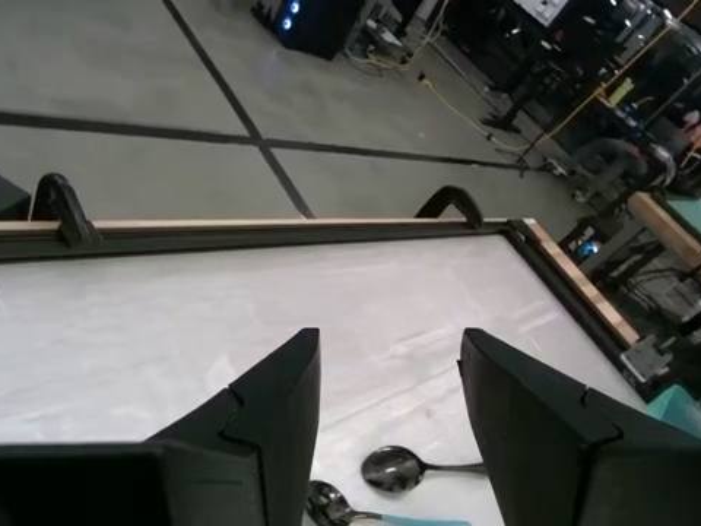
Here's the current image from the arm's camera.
What is the distance between the camera and pixel (x=361, y=165) in m? Answer in JSON.
Answer:
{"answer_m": 2.70}
Can you measure pixel (x=361, y=165) to pixel (x=443, y=107) in m? Answer in JSON.
Answer:
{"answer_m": 1.98}
depth check: pixel (x=384, y=113) vs pixel (x=520, y=171), which is farther
Answer in JSON.
Answer:
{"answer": "pixel (x=520, y=171)"}
How far does pixel (x=221, y=40) lie from the point of view of this shot in m? Answer in JSON.
Answer:
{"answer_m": 2.89}
Say whether pixel (x=443, y=107) is located less than 3.1 m from the camera that shot this. Answer in JSON.
Answer:
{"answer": false}
Tell me the distance from the camera to pixel (x=614, y=164). Measure in m. Answer in JSON.
Answer:
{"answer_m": 4.05}
